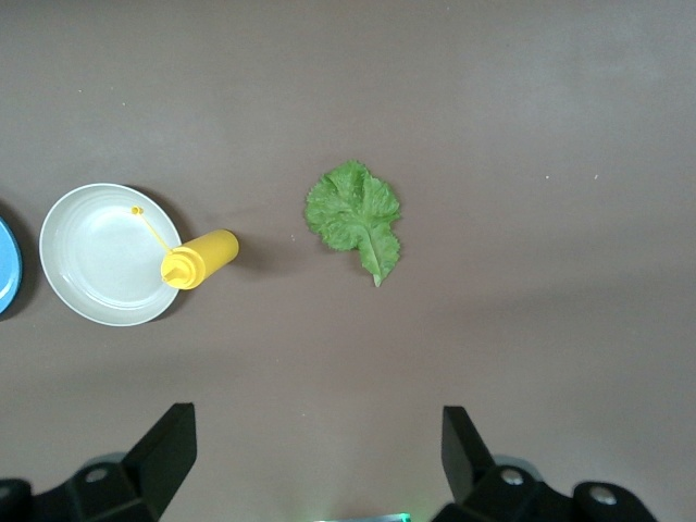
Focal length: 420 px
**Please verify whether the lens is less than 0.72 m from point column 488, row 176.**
yes

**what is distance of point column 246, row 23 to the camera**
0.528 m

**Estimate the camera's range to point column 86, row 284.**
0.599 m

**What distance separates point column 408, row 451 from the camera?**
0.651 m

